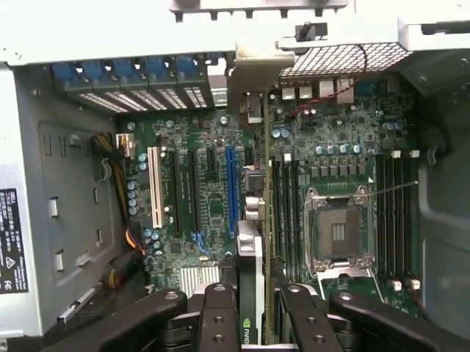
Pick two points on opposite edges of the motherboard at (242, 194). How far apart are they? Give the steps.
Actual span ≈ 31.4 cm
Endpoints: (128, 194), (414, 196)
Span in pixels = √((414 - 128)² + (196 - 194)²) = 286 px
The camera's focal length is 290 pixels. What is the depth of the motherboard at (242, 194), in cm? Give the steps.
Distance = focal length · actual span / span in pixels = 290 · 31.4 / 286 = 31.8 cm
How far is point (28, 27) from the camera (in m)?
0.160
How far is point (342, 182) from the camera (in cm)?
31.7
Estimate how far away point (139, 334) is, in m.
0.085
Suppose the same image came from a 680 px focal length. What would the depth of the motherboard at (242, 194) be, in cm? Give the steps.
Distance = focal length · actual span / span in pixels = 680 · 31.4 / 286 = 74.7 cm
